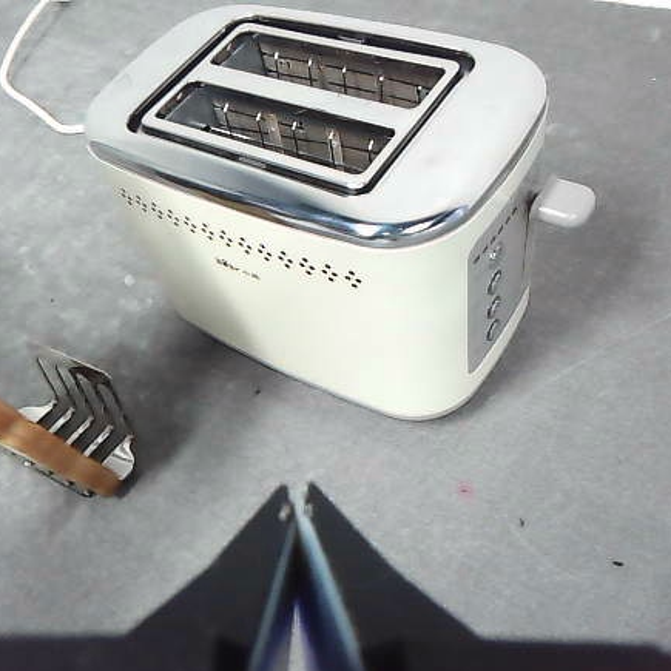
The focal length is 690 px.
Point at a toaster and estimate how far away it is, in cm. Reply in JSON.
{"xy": [332, 230], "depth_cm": 32.6}
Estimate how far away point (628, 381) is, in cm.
44.8
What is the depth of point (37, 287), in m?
0.613
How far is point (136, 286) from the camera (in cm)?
59.0
